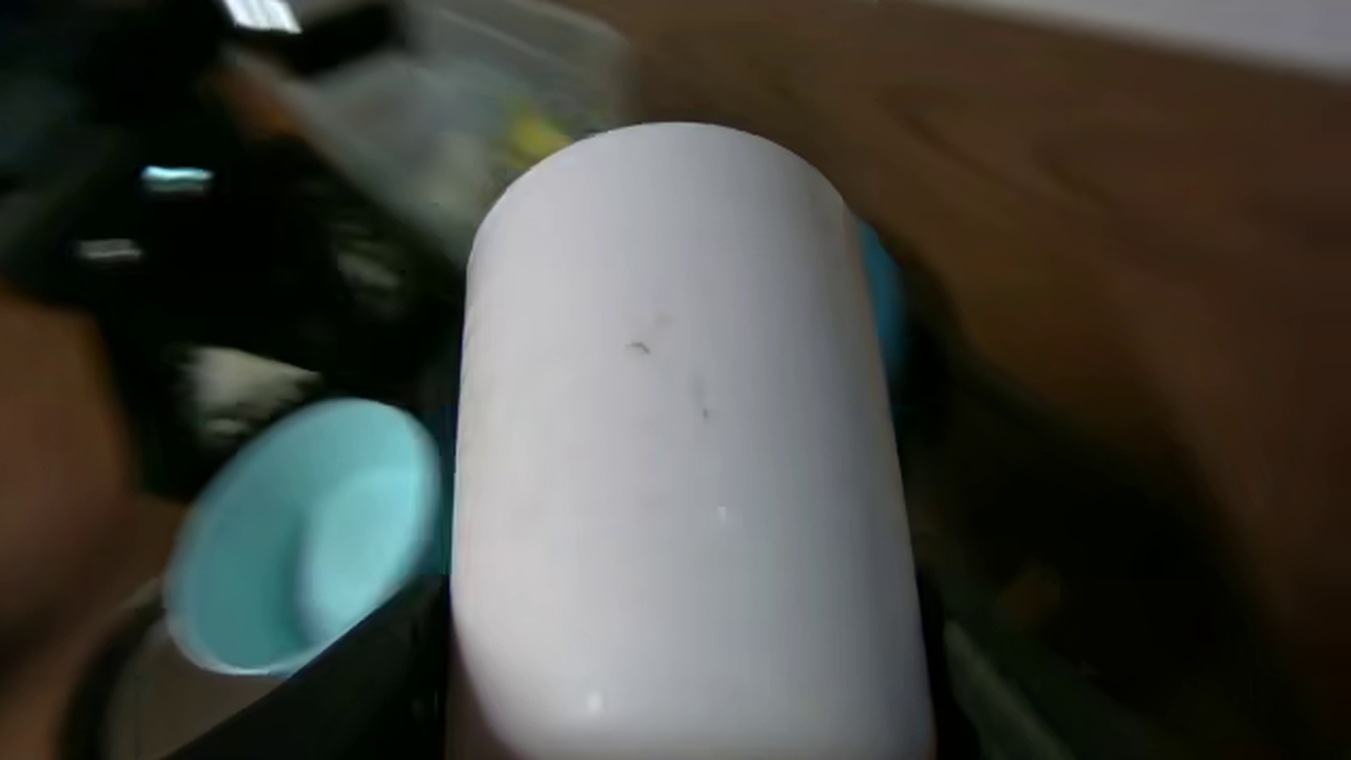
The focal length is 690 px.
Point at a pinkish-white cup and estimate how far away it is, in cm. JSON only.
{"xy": [676, 425], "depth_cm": 7.9}
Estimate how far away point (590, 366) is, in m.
0.083
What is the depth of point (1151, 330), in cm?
28.2
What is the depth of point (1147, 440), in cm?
25.7
